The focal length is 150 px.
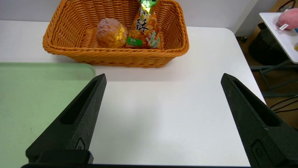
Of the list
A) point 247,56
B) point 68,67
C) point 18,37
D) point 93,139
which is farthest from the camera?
point 247,56

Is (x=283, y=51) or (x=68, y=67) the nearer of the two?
(x=68, y=67)

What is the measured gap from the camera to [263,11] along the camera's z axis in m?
1.242

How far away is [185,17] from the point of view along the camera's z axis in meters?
0.455

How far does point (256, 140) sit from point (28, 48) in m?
0.500

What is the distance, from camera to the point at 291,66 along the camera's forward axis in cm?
142.6

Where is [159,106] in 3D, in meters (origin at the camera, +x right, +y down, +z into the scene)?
(0.020, 0.046, 0.333)

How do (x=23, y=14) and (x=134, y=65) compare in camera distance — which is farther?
(x=23, y=14)

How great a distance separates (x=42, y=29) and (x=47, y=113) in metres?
0.267

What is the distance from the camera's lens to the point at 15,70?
350 mm

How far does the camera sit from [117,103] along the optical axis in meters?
0.329

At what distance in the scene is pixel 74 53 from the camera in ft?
0.934

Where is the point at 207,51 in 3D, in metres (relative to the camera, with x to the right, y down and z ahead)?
(0.164, -0.095, 0.430)

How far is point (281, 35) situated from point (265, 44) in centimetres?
55.5

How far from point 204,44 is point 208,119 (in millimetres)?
229

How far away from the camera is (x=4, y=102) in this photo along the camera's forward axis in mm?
310

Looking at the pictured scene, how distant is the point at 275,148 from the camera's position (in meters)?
0.063

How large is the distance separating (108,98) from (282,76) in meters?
1.690

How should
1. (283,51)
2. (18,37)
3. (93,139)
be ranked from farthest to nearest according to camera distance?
(283,51), (18,37), (93,139)

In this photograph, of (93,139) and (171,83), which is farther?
(171,83)

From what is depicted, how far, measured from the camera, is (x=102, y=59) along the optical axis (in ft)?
1.107

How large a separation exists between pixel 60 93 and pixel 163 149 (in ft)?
0.815

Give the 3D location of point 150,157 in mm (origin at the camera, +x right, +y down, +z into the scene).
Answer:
(0, 133, 279)
